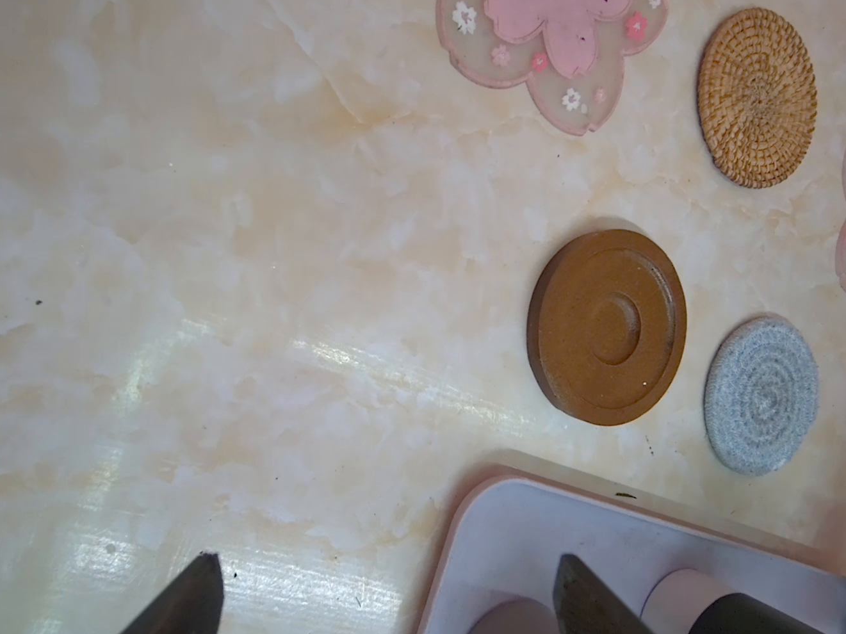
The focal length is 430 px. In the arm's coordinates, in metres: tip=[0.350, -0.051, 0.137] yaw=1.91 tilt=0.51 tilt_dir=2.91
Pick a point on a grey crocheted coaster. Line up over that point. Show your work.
Grey crocheted coaster: at (761, 389)
Going straight down, the gripper lands at: (309, 428)
Gap right in the picture ≈ 0.313 m
Gap up in the picture ≈ 0.001 m
Picture right, in the arm's axes = (cos(yaw), sin(yaw)) = (cos(1.91), sin(1.91)) = (-0.333, 0.943)
Picture up, in the arm's axes = (-sin(yaw), cos(yaw)) = (-0.943, -0.333)
Move = gap right · picture right + gap up · picture up = 0.313 · (-0.333, 0.943) + 0.001 · (-0.943, -0.333) = (-0.105, 0.295) m
Goal = tip + move = (0.350, -0.051) + (-0.105, 0.295) = (0.245, 0.244) m
Length of the move = √((-0.105)² + 0.295²) = 0.313 m
Lined up before the move (within 0.02 m)? 0.313 ≥ 0.02, so no
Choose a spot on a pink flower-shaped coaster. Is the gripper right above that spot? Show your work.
Pink flower-shaped coaster: at (544, 21)
Going straight down, the gripper lands at: (309, 428)
Gap right in the picture ≈ 0.132 m
Gap up in the picture ≈ 0.205 m
Picture right, in the arm's axes = (cos(yaw), sin(yaw)) = (cos(1.91), sin(1.91)) = (-0.333, 0.943)
Picture up, in the arm's axes = (-sin(yaw), cos(yaw)) = (-0.943, -0.333)
Move = gap right · picture right + gap up · picture up = 0.132 · (-0.333, 0.943) + 0.205 · (-0.943, -0.333) = (-0.237, 0.056) m
Goal = tip + move = (0.350, -0.051) + (-0.237, 0.056) = (0.113, 0.005) m
Length of the move = √((-0.237)² + 0.056²) = 0.244 m
Lined up (within 0.02 m)? 0.244 ≥ 0.02, so no
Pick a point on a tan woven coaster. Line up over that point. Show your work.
Tan woven coaster: at (757, 74)
Going straight down, the gripper lands at: (309, 428)
Gap right in the picture ≈ 0.295 m
Gap up in the picture ≈ 0.199 m
Picture right, in the arm's axes = (cos(yaw), sin(yaw)) = (cos(1.91), sin(1.91)) = (-0.333, 0.943)
Picture up, in the arm's axes = (-sin(yaw), cos(yaw)) = (-0.943, -0.333)
Move = gap right · picture right + gap up · picture up = 0.295 · (-0.333, 0.943) + 0.199 · (-0.943, -0.333) = (-0.286, 0.212) m
Goal = tip + move = (0.350, -0.051) + (-0.286, 0.212) = (0.064, 0.161) m
Length of the move = √((-0.286)² + 0.212²) = 0.356 m
Lined up before the move (within 0.02 m)? 0.356 ≥ 0.02, so no
